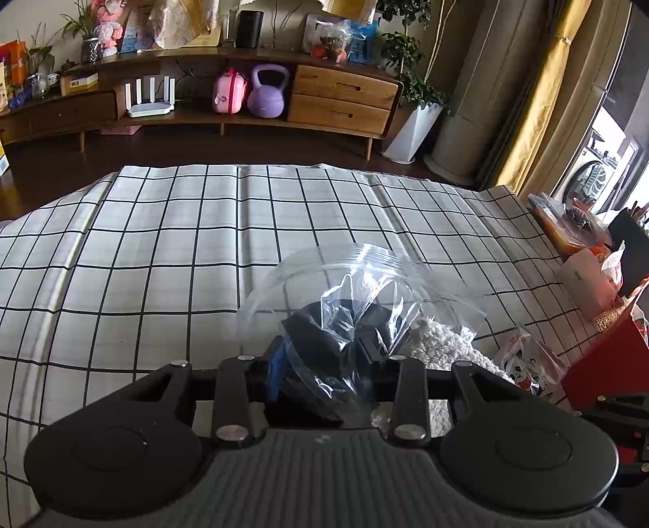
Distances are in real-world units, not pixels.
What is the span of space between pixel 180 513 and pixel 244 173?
0.36 m

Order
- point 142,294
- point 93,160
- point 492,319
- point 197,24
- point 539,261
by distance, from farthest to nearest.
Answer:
point 93,160 → point 197,24 → point 539,261 → point 492,319 → point 142,294

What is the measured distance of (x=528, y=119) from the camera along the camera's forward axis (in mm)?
1114

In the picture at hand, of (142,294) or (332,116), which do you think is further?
(332,116)

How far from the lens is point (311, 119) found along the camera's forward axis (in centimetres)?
131.3

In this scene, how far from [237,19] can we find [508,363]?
1664 millimetres

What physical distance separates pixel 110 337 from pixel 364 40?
68.28 inches

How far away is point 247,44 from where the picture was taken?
1.17m

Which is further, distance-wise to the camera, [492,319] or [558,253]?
[558,253]

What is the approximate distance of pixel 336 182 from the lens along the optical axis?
370 millimetres

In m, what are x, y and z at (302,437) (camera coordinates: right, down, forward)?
(-0.004, 0.036, 0.058)

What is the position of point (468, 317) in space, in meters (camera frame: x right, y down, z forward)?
(0.140, 0.044, 0.265)

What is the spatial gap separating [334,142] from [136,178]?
4.718 feet

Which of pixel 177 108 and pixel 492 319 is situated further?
pixel 177 108

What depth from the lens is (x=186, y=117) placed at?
120.5cm

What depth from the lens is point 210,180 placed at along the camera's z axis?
323 mm

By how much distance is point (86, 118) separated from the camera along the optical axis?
100.2cm

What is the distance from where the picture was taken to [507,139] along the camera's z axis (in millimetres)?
1275

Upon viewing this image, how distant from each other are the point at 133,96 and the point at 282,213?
4.773 feet

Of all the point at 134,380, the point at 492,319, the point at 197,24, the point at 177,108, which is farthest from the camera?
the point at 177,108

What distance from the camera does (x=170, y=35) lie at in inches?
39.39

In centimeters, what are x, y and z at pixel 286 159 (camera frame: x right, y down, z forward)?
(-16.2, -51.6, 135.1)

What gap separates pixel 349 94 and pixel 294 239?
4.107ft
